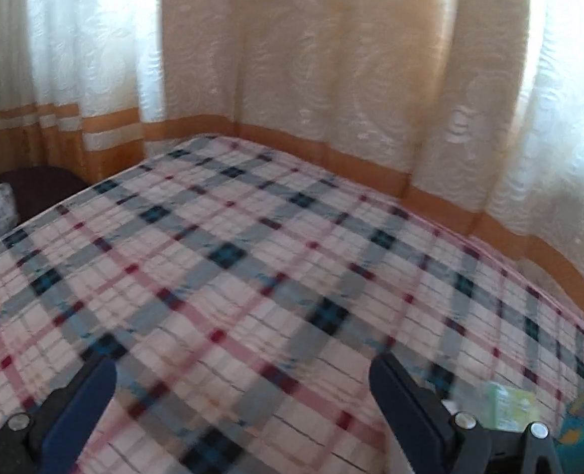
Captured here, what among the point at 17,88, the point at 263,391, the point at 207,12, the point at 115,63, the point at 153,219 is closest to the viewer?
the point at 263,391

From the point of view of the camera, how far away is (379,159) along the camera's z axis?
319 mm

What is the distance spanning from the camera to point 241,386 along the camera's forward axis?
139mm

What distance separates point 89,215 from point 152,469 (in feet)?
0.712

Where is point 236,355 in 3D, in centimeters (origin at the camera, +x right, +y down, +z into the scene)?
(-2.9, 6.3, 15.3)

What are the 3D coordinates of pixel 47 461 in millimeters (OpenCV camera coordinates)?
(-56, 53, 40)

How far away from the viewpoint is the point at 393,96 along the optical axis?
0.273 meters

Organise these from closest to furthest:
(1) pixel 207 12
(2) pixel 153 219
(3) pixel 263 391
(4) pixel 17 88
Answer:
1. (3) pixel 263 391
2. (2) pixel 153 219
3. (1) pixel 207 12
4. (4) pixel 17 88

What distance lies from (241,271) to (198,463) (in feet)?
0.415

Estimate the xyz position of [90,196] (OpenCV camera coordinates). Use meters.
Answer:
(-0.193, -0.044, 0.250)

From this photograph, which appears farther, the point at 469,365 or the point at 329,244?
the point at 329,244

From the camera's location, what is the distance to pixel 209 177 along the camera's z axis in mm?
303

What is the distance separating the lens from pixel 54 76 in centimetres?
44.5

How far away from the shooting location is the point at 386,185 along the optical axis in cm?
32.3

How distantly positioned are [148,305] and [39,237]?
0.446 ft

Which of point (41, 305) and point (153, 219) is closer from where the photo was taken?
point (41, 305)

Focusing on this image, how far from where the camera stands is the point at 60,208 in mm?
230

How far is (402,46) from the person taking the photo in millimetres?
238

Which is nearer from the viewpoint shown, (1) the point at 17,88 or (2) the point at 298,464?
(2) the point at 298,464

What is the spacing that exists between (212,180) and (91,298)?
0.175 metres

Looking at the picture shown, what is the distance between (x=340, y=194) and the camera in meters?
0.315

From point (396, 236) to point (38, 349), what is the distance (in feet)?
0.950

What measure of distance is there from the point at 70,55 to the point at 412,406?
2.139 feet
